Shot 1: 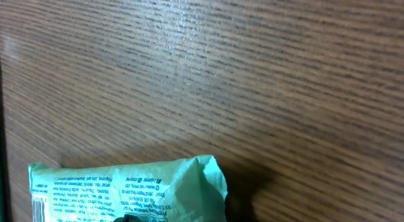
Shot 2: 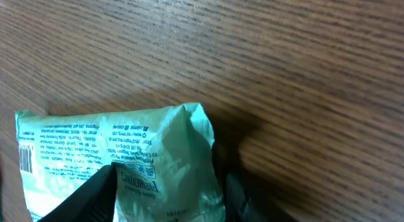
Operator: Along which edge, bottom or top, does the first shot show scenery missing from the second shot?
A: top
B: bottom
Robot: A
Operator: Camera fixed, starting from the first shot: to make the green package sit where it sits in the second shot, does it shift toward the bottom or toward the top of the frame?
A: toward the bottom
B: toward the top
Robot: B
